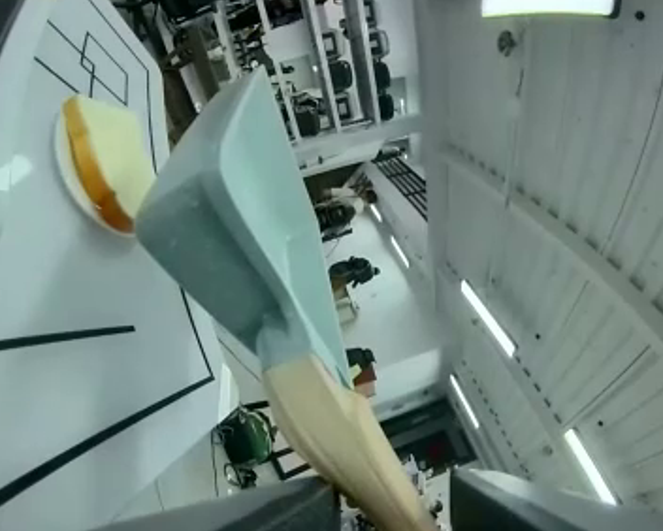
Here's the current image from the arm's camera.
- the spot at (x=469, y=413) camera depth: 13.1 feet
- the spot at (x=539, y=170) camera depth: 6.9 feet
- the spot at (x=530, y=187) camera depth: 7.5 feet
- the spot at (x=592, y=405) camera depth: 5.6 feet
